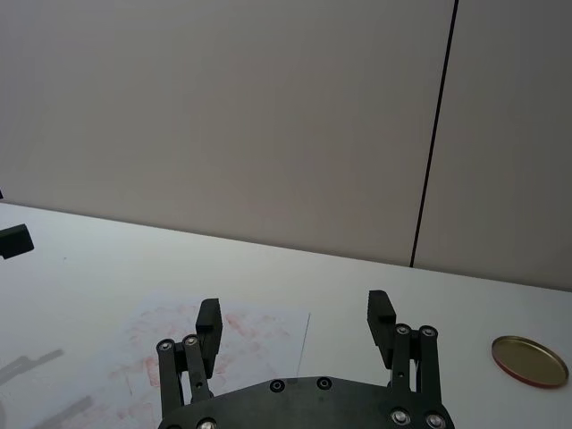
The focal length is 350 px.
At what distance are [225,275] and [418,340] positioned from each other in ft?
1.286

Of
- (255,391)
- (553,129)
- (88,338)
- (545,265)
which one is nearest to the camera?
(255,391)

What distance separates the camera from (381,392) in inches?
3.73

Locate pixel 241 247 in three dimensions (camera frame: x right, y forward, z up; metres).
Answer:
(-0.069, 0.577, -0.053)

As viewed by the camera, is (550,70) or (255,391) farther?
(550,70)

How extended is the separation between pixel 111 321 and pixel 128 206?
11.06 inches

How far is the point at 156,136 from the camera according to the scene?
1.867ft

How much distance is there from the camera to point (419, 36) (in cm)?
42.2

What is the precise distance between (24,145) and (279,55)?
0.516 metres

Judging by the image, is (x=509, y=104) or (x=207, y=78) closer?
(x=509, y=104)

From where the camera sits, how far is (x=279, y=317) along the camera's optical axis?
1.395ft

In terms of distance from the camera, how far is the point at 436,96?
1.448 ft

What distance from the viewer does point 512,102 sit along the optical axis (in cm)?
42.2

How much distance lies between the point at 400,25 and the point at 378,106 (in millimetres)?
97

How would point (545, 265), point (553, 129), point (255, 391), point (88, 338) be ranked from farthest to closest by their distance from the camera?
point (545, 265), point (553, 129), point (88, 338), point (255, 391)

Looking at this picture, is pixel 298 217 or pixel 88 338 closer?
pixel 88 338

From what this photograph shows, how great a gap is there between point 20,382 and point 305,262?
36.2 cm

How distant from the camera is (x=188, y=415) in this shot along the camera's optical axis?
0.309 feet

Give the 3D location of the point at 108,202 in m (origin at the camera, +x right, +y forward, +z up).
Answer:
(-0.325, 0.648, 0.023)

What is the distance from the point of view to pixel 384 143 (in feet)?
1.576

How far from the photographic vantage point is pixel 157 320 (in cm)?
41.3

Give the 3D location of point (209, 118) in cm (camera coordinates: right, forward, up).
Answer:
(-11.3, 53.4, 14.6)

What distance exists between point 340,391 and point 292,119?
44.5 cm
